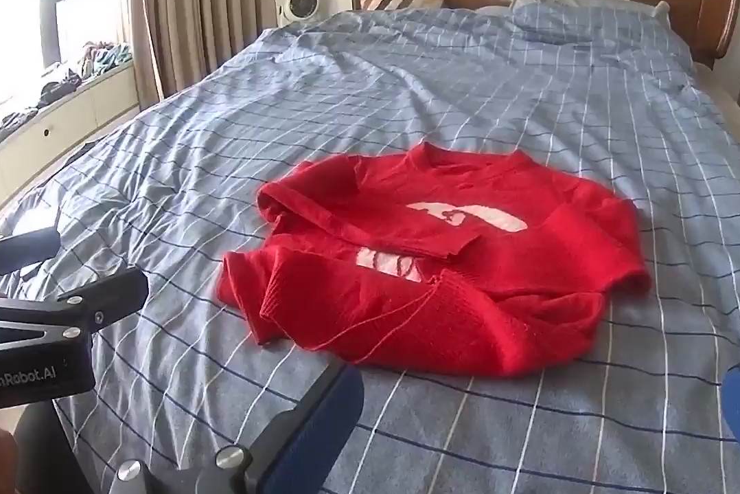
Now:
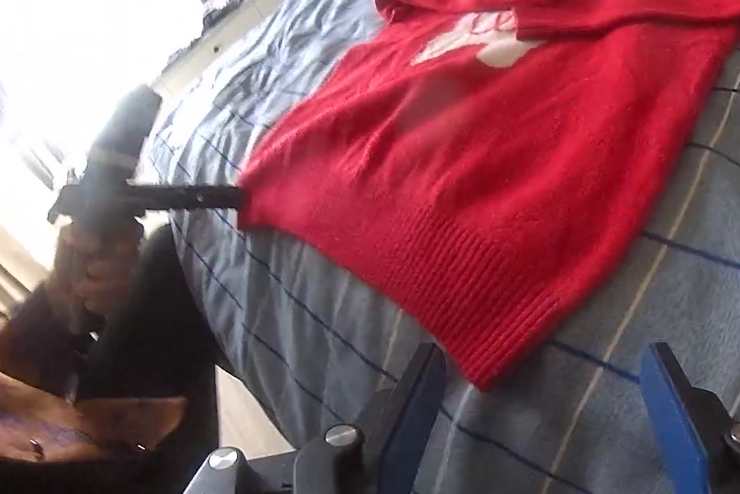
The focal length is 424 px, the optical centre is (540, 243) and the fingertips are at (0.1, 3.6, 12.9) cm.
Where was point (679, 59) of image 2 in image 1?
[565, 337]
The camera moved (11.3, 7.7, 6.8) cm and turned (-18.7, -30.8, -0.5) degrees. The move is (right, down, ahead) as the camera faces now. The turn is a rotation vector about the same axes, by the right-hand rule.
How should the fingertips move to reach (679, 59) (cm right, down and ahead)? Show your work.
Match in image 1: (565, 337)
Lens distortion: too large to triangulate
Depth ≈ 20.8 cm
Right of the camera ≈ 7.7 cm
Down from the camera ≈ -10.1 cm
Offset = (right, down, depth) - fingertips = (7.7, -10.1, 20.8) - (0.1, 3.6, 12.9) = (7.6, -13.7, 7.9) cm
If I closed now, would that point be between the fingertips? no
